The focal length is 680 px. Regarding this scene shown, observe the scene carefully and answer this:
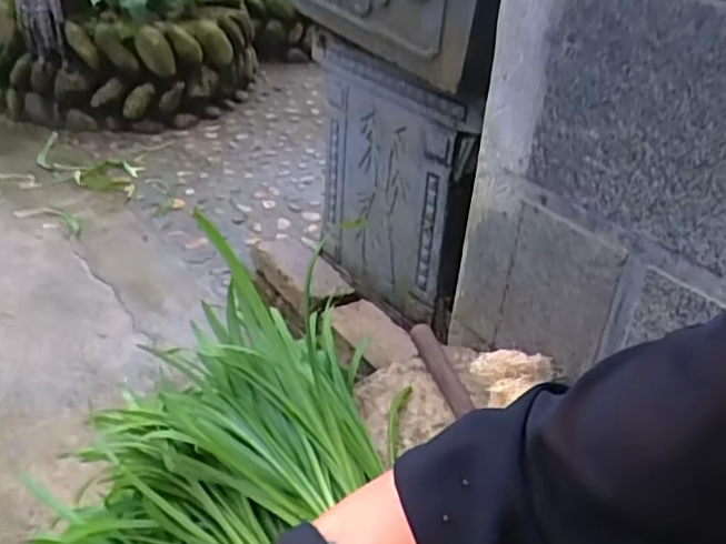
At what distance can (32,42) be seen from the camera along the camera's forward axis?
6.817 ft

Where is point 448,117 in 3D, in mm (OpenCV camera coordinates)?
(126, -227, 1002)

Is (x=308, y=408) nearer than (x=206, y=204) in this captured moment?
Yes

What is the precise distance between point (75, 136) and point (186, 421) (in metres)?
1.749

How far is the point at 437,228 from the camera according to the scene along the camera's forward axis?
1.093m

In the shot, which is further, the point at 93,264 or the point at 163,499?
the point at 93,264

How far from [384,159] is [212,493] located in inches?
27.81

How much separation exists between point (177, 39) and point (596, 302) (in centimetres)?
189.6

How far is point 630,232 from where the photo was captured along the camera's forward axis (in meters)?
0.654

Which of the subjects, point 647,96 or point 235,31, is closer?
point 647,96

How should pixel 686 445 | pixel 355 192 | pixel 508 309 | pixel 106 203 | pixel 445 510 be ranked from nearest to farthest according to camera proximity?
pixel 686 445 → pixel 445 510 → pixel 508 309 → pixel 355 192 → pixel 106 203

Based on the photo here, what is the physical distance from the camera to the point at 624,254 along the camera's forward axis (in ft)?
2.187

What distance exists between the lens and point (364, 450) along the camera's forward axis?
2.179 ft

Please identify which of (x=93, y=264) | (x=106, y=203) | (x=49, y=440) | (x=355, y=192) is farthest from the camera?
(x=106, y=203)

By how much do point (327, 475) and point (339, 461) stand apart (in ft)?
0.062

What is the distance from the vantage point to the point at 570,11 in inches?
25.27

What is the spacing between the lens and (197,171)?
1.984 meters

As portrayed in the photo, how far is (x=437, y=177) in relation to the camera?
41.01 inches

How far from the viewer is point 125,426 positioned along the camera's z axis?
2.153 ft

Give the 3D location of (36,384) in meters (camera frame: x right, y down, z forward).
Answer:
(-0.578, 0.200, 1.207)

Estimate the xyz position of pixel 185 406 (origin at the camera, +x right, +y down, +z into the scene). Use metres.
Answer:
(-0.174, 0.132, 0.667)

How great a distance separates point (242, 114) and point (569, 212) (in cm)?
197.8

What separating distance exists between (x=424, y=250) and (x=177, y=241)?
731 mm
